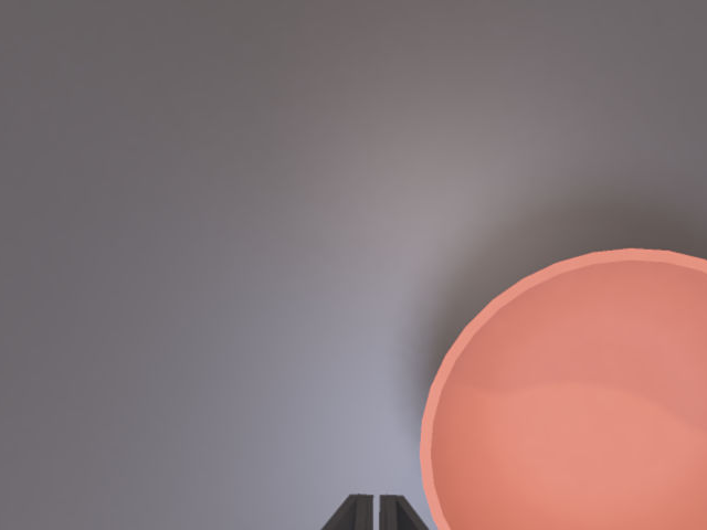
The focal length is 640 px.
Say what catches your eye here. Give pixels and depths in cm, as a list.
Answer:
- bowl (629, 404): 19.5 cm

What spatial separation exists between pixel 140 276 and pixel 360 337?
72 millimetres

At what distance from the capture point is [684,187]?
18.9 centimetres

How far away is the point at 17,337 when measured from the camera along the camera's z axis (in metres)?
0.210

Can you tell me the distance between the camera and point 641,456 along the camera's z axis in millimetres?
197

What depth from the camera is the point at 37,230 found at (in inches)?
8.05

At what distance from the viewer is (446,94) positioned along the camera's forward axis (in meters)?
0.190

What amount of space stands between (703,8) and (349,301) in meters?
0.134

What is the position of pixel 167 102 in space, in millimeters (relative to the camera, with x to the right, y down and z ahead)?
(-56, -49, 196)

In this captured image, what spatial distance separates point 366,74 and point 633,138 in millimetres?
82

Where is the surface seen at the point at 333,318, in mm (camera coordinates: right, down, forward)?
(-6, 17, 202)

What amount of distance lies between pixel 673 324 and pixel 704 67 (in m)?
0.075

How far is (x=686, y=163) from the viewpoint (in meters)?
0.188

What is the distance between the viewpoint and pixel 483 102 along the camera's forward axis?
18.9cm

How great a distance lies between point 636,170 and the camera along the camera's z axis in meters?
0.189
